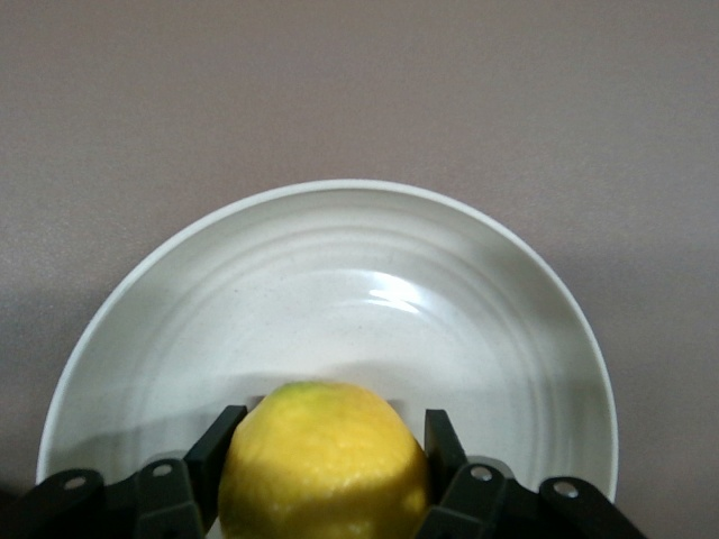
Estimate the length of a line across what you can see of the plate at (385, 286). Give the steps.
True size ≈ 17.5 cm
Edge pixels: (87, 326), (596, 341)
Size in the image = sqrt((596 - 87)^2 + (341 - 326)^2) = 509 px
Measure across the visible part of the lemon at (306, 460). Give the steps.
True size ≈ 6.0 cm
Edge pixels: (226, 460), (426, 460)
Size in the image = 426 - 226 = 200 px
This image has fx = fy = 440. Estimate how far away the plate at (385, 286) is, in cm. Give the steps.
Distance = focal length * true size / size in the image = 440 * 17.5 / 509 = 15.1 cm
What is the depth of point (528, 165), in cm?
18.6
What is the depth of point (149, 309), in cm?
14.3
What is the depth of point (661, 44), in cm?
19.7
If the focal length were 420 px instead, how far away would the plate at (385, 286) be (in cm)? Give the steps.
Distance = focal length * true size / size in the image = 420 * 17.5 / 509 = 14.4 cm
